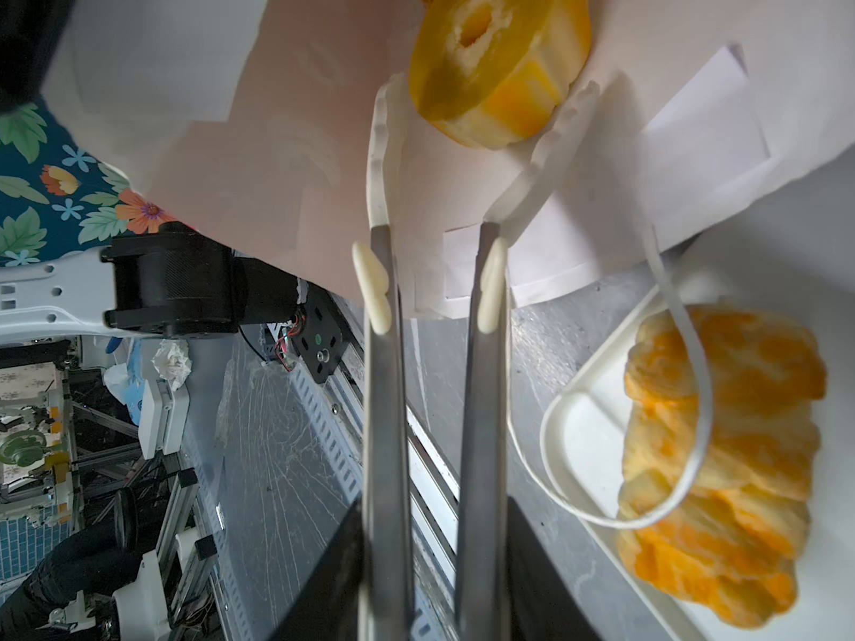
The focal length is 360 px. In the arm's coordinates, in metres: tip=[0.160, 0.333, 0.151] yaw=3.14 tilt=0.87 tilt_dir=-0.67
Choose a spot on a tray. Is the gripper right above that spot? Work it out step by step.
Tray: at (589, 444)
Spot straight below the gripper: (598, 415)
Error right in the image: about -0.005 m
Error up in the image: about -0.016 m
Image right, in the arm's axes = (cos(yaw), sin(yaw)) = (cos(3.14), sin(3.14)) = (-1.000, 0.002)
Image up, in the arm's axes = (-sin(yaw), cos(yaw)) = (-0.002, -1.000)
Move = error right * image right + error up * image up = -0.005 * (-1.000, 0.002) + (-0.016) * (-0.002, -1.000) = (0.005, 0.016) m
Goal = tip + move = (0.160, 0.333) + (0.005, 0.016) = (0.165, 0.349) m
Length of the move = sqrt(0.005^2 + 0.016^2) = 0.017 m
Lined up (within 0.02 m)? 0.017 < 0.02, so yes
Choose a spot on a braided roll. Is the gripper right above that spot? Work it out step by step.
Braided roll: at (717, 461)
Spot straight below the gripper: (598, 415)
Error right in the image: about 0.054 m
Error up in the image: about 0.001 m
Image right, in the arm's axes = (cos(yaw), sin(yaw)) = (cos(3.14), sin(3.14)) = (-1.000, 0.002)
Image up, in the arm's axes = (-sin(yaw), cos(yaw)) = (-0.002, -1.000)
Move = error right * image right + error up * image up = 0.054 * (-1.000, 0.002) + 0.001 * (-0.002, -1.000) = (-0.054, -0.001) m
Goal = tip + move = (0.160, 0.333) + (-0.054, -0.001) = (0.106, 0.332) m
Length of the move = sqrt((-0.054)^2 + (-0.001)^2) = 0.054 m
Lined up (within 0.02 m)? 0.054 >= 0.02, so no
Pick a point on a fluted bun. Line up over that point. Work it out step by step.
Fluted bun: at (500, 72)
Spot straight below the gripper: (598, 415)
Error right in the image: about -0.007 m
Error up in the image: about 0.139 m
Image right, in the arm's axes = (cos(yaw), sin(yaw)) = (cos(3.14), sin(3.14)) = (-1.000, 0.002)
Image up, in the arm's axes = (-sin(yaw), cos(yaw)) = (-0.002, -1.000)
Move = error right * image right + error up * image up = -0.007 * (-1.000, 0.002) + 0.139 * (-0.002, -1.000) = (0.007, -0.139) m
Goal = tip + move = (0.160, 0.333) + (0.007, -0.139) = (0.167, 0.194) m
Length of the move = sqrt(0.007^2 + (-0.139)^2) = 0.139 m
Already lined up (within 0.02 m)? 0.139 >= 0.02, so no
